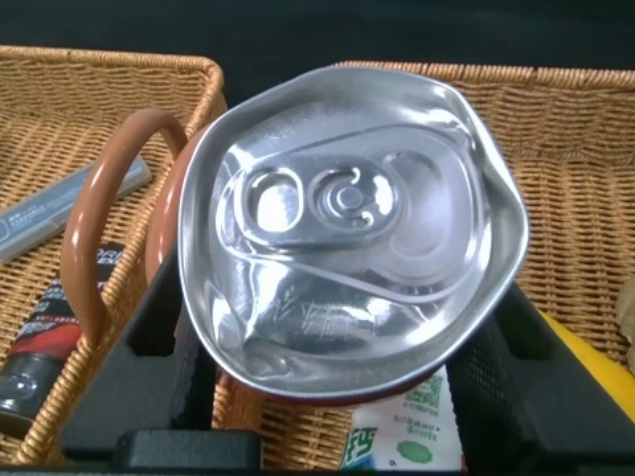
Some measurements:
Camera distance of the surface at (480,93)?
Around 27.8 cm

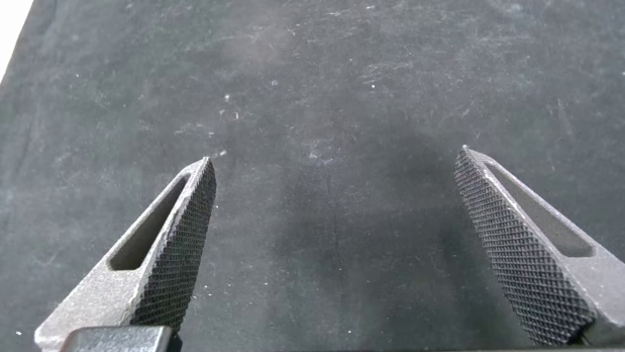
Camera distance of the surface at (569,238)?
Around 7.8 cm

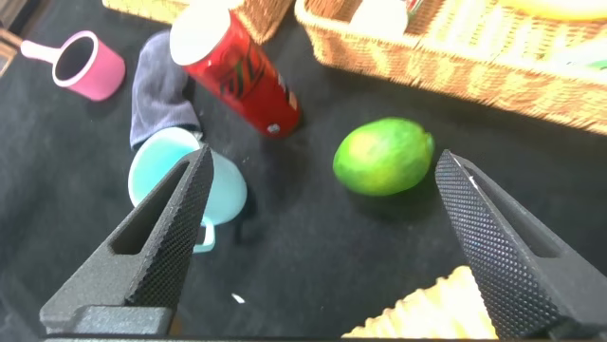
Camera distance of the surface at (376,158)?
Around 24.1 cm

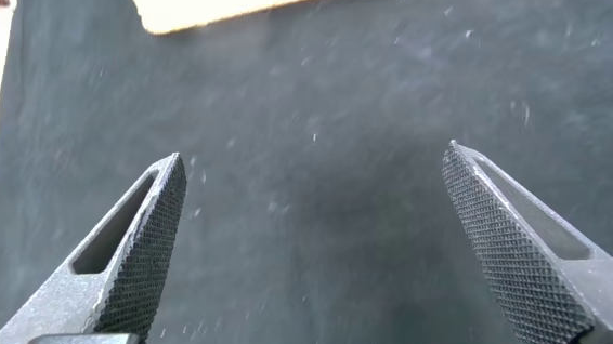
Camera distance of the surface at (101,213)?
Around 29.3 cm

